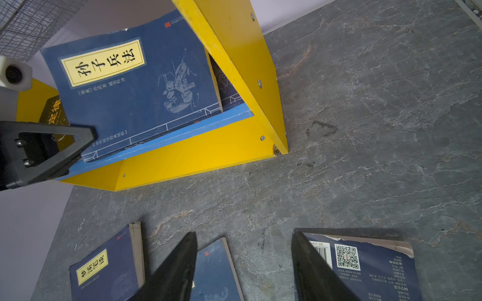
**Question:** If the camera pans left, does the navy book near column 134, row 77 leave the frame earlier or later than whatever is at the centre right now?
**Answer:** later

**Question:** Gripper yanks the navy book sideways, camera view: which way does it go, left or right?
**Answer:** right

